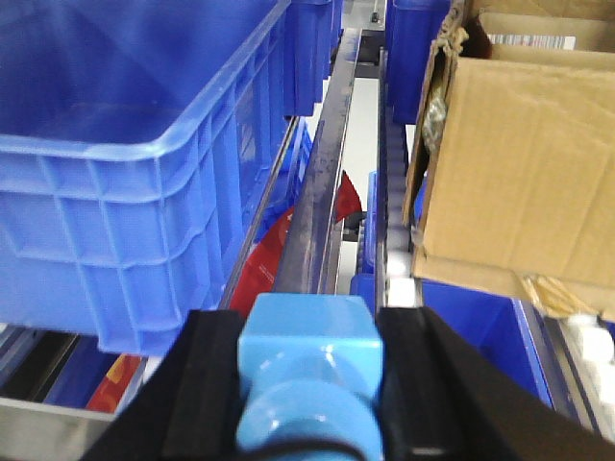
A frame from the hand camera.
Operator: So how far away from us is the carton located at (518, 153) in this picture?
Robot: 0.31 metres
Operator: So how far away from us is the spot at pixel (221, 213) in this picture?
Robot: 0.37 metres
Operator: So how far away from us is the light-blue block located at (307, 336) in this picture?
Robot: 0.09 metres
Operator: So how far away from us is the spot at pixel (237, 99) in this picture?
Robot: 0.36 metres
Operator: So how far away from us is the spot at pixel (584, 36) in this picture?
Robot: 0.51 metres
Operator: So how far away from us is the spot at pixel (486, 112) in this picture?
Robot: 0.30 metres
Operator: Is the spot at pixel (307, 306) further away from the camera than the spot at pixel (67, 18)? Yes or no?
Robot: No
